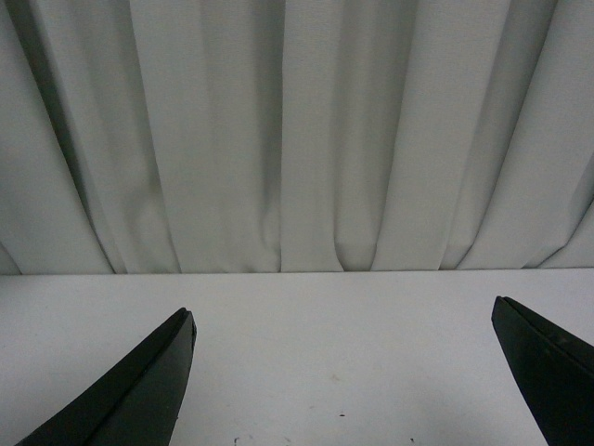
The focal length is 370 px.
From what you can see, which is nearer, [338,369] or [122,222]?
[338,369]

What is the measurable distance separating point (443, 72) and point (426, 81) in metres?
0.02

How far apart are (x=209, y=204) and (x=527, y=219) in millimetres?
399

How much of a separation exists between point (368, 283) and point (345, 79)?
276 millimetres

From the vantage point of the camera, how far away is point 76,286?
1.706 ft

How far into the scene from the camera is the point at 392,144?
421 millimetres

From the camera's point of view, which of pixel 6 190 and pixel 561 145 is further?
pixel 6 190

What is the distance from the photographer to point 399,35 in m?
0.36

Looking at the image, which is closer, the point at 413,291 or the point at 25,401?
the point at 25,401

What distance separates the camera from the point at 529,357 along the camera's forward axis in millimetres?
84

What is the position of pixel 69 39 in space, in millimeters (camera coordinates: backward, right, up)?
(-350, -218, 180)

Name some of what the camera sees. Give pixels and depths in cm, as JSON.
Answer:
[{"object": "curtain", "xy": [297, 139], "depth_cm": 39.1}]

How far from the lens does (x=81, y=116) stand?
39.0 centimetres

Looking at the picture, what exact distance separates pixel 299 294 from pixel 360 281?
9.1 centimetres

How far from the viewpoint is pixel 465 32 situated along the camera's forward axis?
1.080 feet

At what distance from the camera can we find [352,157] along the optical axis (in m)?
0.42

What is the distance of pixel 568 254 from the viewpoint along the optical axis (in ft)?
1.71

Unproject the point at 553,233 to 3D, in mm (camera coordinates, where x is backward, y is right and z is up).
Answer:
(-484, 339, -8)
